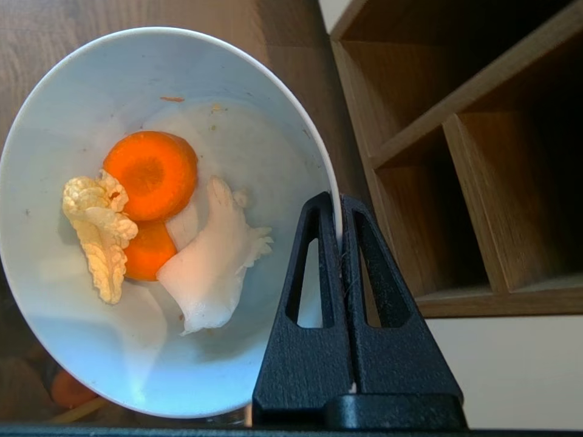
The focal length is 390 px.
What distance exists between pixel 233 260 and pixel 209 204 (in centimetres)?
2.5

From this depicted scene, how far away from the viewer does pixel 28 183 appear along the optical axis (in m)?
0.139

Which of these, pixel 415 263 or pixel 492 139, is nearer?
pixel 492 139

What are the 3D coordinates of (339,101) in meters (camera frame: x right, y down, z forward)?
(0.084, -0.208, 0.691)

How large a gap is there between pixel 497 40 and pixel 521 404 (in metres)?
0.528

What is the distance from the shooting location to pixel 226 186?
0.534 ft

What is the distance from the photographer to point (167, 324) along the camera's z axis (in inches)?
6.60

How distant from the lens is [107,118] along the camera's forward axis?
15.0 centimetres

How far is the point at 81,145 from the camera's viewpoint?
0.150 m

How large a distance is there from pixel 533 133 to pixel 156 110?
0.394 metres

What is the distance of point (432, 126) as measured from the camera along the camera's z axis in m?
0.384

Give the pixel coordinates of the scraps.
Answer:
(156,224)

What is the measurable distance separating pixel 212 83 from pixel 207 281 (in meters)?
0.076

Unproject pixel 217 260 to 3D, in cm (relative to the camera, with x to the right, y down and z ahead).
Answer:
(-3.0, 1.7, 16.0)

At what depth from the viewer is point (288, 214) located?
160mm

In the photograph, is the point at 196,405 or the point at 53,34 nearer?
the point at 196,405

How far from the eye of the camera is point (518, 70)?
11.84 inches

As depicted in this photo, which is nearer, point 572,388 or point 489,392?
point 572,388
